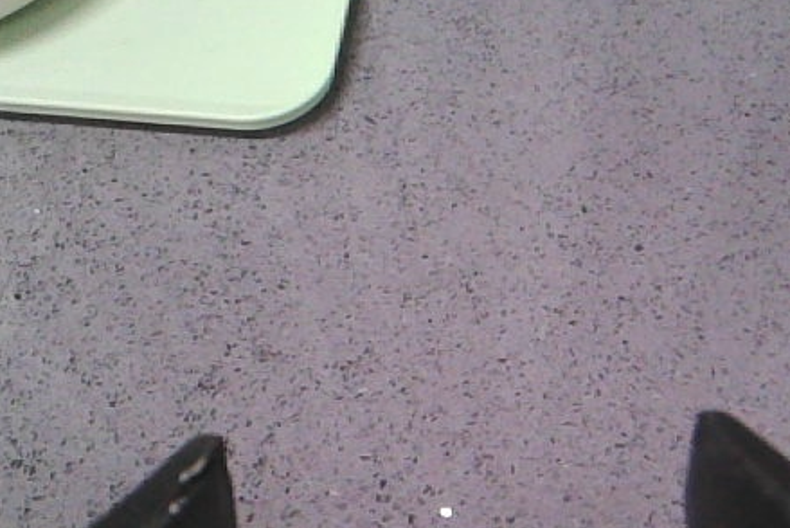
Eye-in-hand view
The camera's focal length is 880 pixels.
Say how far the tool tip is from the green tray at pixel column 202, row 15. Give it in centimetres. Tell me briefly. 35 cm in a straight line.
